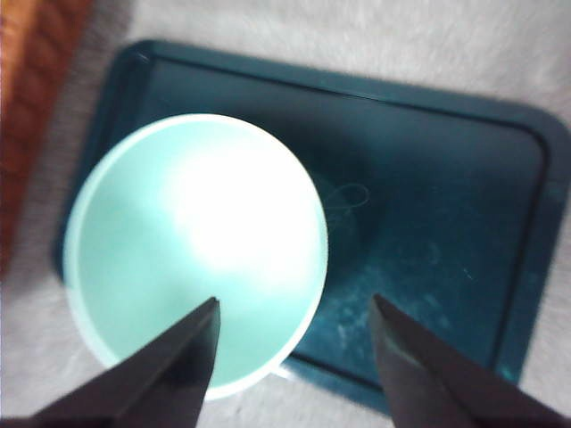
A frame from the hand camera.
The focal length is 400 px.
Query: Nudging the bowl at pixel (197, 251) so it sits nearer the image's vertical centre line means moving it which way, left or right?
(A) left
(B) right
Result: B
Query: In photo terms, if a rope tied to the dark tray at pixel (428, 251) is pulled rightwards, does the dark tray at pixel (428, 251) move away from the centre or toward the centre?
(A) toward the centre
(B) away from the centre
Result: B
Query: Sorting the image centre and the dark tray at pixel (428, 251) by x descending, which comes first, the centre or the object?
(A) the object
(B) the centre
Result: A
